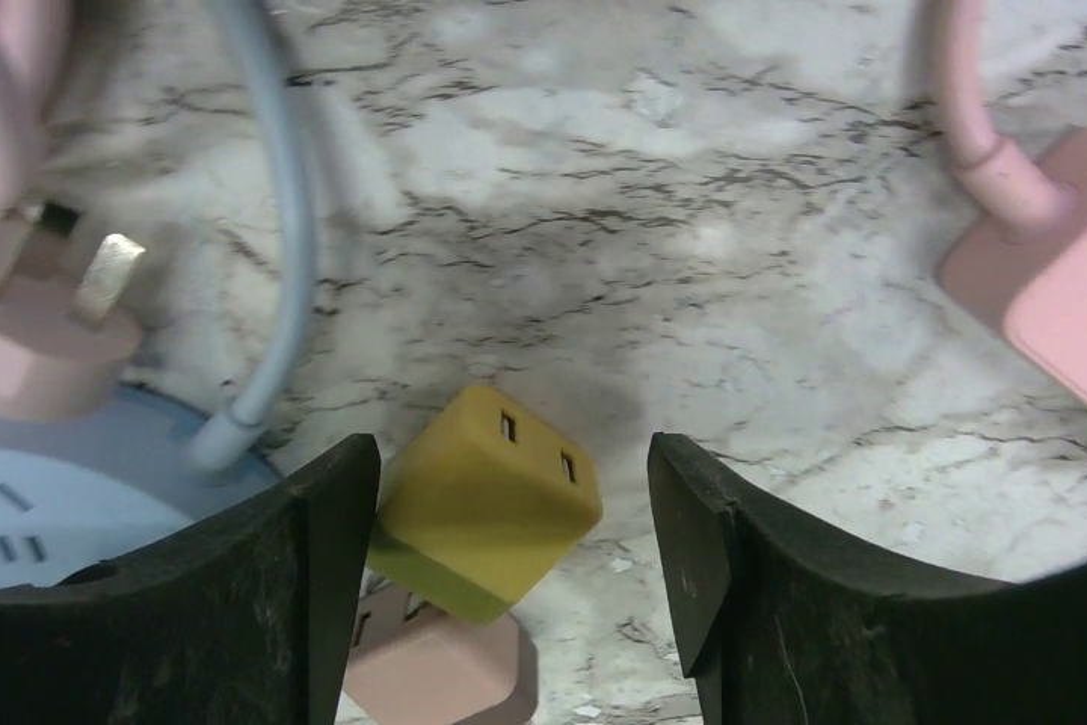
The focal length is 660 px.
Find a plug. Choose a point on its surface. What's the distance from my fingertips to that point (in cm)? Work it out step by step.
Where the fingertips would meet: at (515, 447), depth ≈ 14.9 cm
Plug: at (494, 505), depth ≈ 13.9 cm
Ahead = object depth - fingertip depth = 13.9 - 14.9 = -1.0 cm
Right of the fingertips ≈ -0.4 cm
Down from the fingertips ≈ 1.1 cm
Total distance = √(ahead² + right² + down²) = √((-1.0)² + (-0.4)² + 1.1²) = 1.5 cm
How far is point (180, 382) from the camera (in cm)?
15.3
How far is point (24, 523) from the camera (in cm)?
13.5
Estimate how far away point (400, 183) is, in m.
0.133
